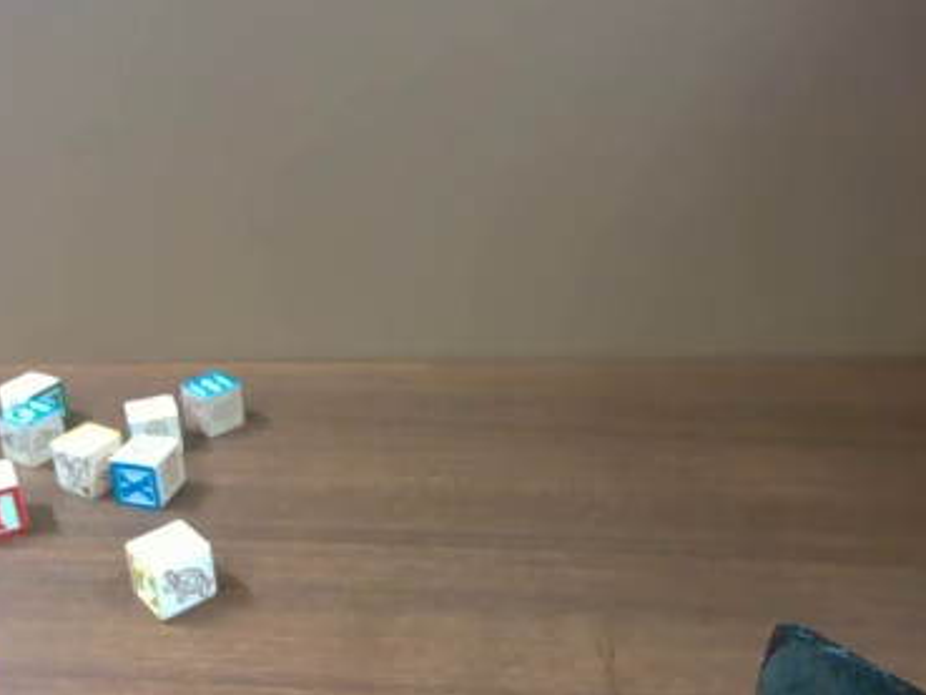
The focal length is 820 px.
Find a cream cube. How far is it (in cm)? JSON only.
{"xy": [86, 445], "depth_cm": 47.2}
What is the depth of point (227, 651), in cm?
35.7
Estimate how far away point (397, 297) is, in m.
0.63
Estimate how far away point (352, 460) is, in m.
0.50
